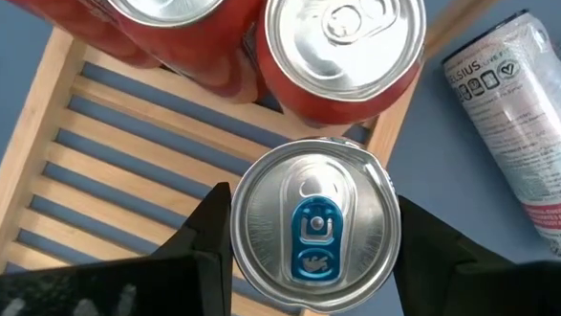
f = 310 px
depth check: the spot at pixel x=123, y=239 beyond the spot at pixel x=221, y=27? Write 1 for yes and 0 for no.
1
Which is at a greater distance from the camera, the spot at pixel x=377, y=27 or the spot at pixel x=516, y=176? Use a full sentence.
In this photo, of the spot at pixel x=377, y=27 and the spot at pixel x=516, y=176, the more distant one is the spot at pixel x=516, y=176.
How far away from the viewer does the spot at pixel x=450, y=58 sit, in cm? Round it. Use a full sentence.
Along the camera's viewing axis, the spot at pixel x=450, y=58 is 20 cm out.
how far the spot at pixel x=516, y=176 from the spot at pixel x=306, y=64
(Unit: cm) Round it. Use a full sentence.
Taking depth into account, the spot at pixel x=516, y=176 and the spot at pixel x=306, y=64 are 17 cm apart.
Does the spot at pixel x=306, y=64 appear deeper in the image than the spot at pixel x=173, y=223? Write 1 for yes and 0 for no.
0
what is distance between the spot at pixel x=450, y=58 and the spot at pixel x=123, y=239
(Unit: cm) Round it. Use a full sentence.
Taking depth into account, the spot at pixel x=450, y=58 and the spot at pixel x=123, y=239 are 26 cm apart.
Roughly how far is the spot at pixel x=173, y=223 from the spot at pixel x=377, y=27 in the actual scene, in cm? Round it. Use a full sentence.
A string stretched from the spot at pixel x=173, y=223 to the spot at pixel x=377, y=27 would measure 19 cm.
